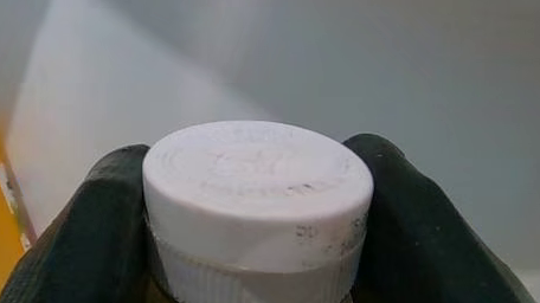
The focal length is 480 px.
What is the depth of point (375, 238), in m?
0.071
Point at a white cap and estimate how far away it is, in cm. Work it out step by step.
Pixel: (258, 204)
Edge pixels: (149, 223), (365, 223)
Size in pixels = 365 - 149 = 216 px
Real size: about 3.2 cm
Depth = focal length * real size / size in pixels = 480 * 3.2 / 216 = 7.1 cm
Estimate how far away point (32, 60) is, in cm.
27.7
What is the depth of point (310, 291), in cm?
6.8
